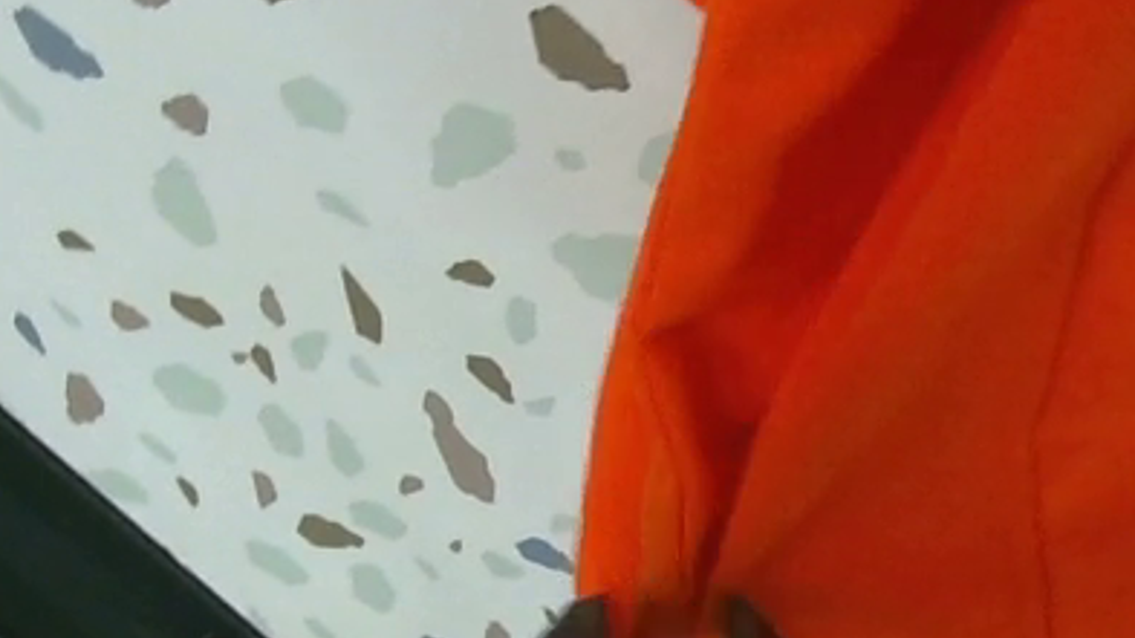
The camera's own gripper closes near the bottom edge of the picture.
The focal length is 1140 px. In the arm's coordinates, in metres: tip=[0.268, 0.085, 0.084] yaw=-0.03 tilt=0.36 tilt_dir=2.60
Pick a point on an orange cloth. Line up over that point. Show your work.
Orange cloth: at (1096, 350)
Where the gripper would land: (662, 622)
Offset right in the picture: about 0.047 m
Offset up in the picture: about 0.023 m
Picture right, in the arm's axes = (cos(yaw), sin(yaw)) = (cos(-0.03), sin(-0.03)) = (1.000, -0.030)
Picture up, in the arm's axes = (-sin(yaw), cos(yaw)) = (0.030, 1.000)
Move = offset right * picture right + offset up * picture up = 0.047 * (1.000, -0.030) + 0.023 * (0.030, 1.000) = (0.048, 0.022) m
Target = tip + move = (0.268, 0.085) + (0.048, 0.022) = (0.316, 0.107) m
Length of the move = sqrt(0.048^2 + 0.022^2) = 0.053 m
Lined up before moving (within 0.02 m)? 0.053 >= 0.02, so no
